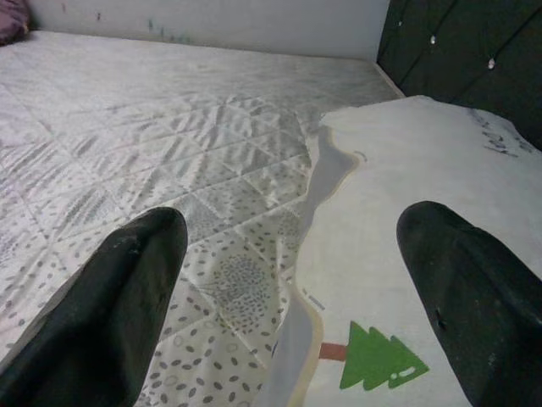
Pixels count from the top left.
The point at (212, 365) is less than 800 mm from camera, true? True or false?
True.

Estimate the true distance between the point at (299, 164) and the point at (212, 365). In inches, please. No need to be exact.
15 in.

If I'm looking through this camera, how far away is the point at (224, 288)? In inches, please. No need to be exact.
15 in.

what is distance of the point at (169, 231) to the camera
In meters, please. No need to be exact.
0.09 m.

